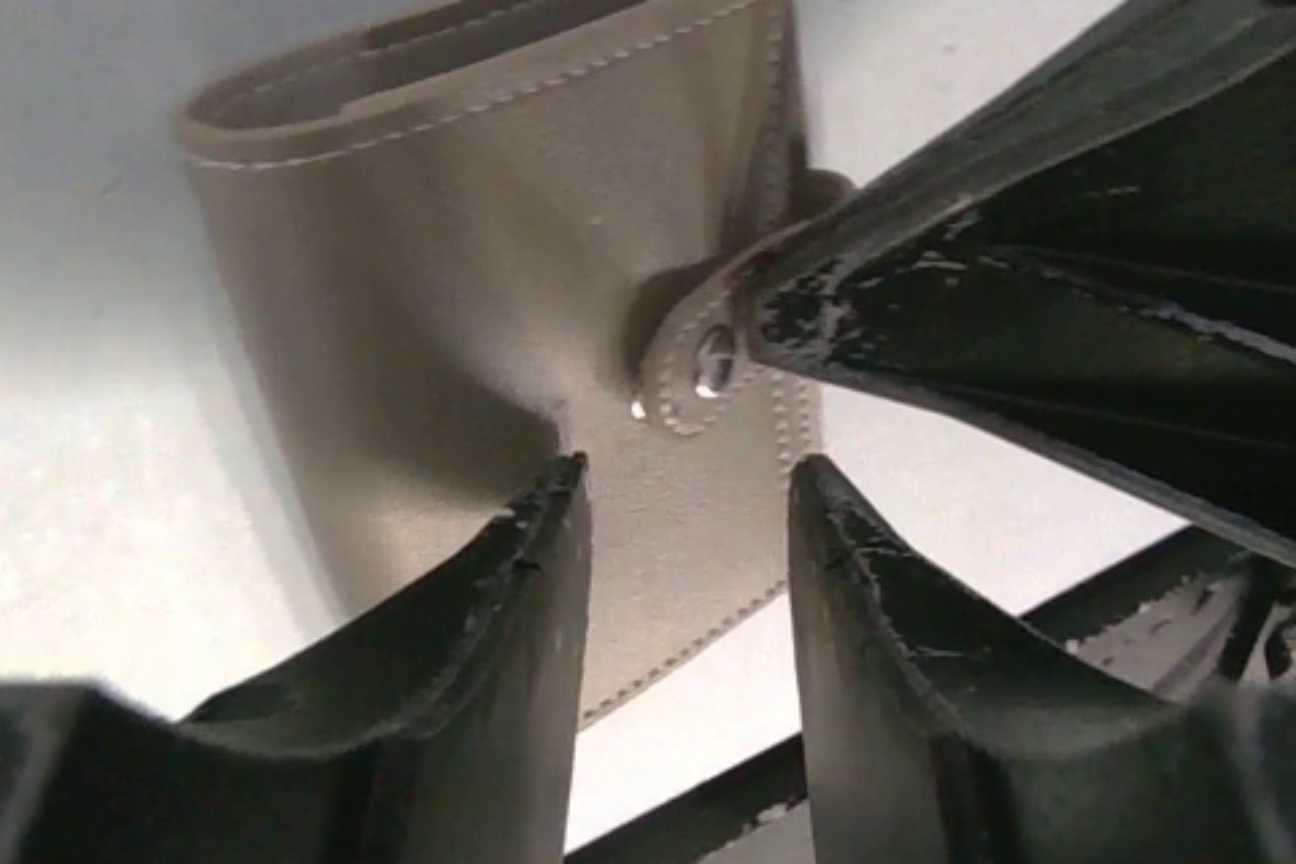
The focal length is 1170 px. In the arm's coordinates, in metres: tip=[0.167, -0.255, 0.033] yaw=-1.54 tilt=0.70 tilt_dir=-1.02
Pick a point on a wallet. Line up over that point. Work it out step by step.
Wallet: at (492, 174)
Where the gripper would land: (626, 434)
Error right in the image ≈ -0.016 m
Error up in the image ≈ 0.044 m
Image right, in the arm's axes = (cos(yaw), sin(yaw)) = (cos(-1.54), sin(-1.54)) = (0.031, -1.000)
Image up, in the arm's axes = (-sin(yaw), cos(yaw)) = (1.000, 0.031)
Move = error right × image right + error up × image up = -0.016 × (0.031, -1.000) + 0.044 × (1.000, 0.031) = (0.044, 0.017) m
Goal = tip + move = (0.167, -0.255) + (0.044, 0.017) = (0.211, -0.238) m
Distance to move = √(0.044² + 0.017²) = 0.047 m
Lined up to begin with (within 0.02 m)? 0.047 ≥ 0.02, so no
